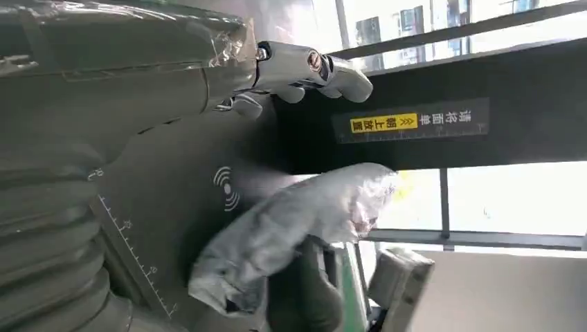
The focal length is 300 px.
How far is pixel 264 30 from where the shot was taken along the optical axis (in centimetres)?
39.8

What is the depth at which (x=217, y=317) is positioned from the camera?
27.5 cm

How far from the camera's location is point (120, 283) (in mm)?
197
